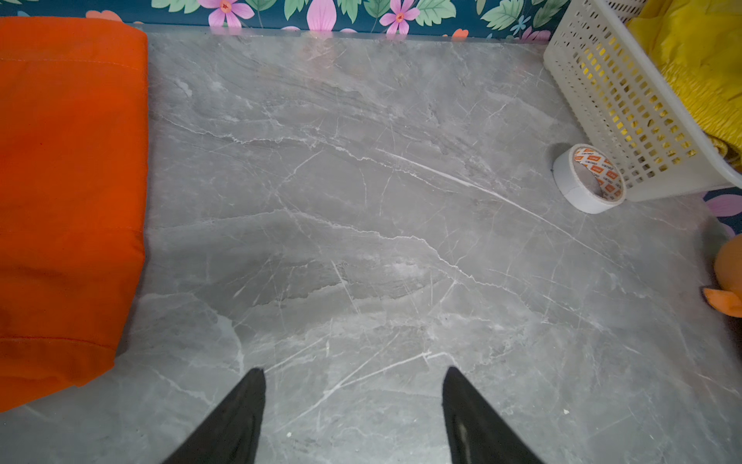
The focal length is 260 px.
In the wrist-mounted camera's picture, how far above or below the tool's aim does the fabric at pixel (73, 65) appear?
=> up by 111 millimetres
